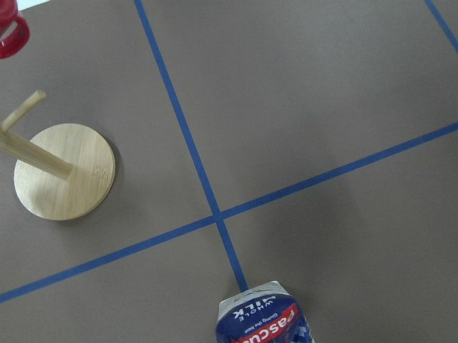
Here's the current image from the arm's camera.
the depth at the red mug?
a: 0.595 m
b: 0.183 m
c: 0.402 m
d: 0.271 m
b
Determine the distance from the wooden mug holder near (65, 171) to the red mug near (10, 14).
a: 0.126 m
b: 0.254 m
b
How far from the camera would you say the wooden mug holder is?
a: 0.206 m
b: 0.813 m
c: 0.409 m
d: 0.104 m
c
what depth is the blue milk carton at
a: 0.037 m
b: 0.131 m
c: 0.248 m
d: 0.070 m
c
